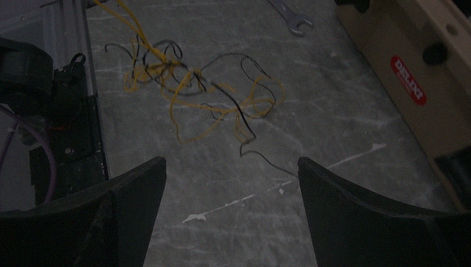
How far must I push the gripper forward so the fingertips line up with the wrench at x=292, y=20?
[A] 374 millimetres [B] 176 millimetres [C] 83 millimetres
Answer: [A]
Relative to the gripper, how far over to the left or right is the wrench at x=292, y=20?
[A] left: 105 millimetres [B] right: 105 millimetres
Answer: [B]
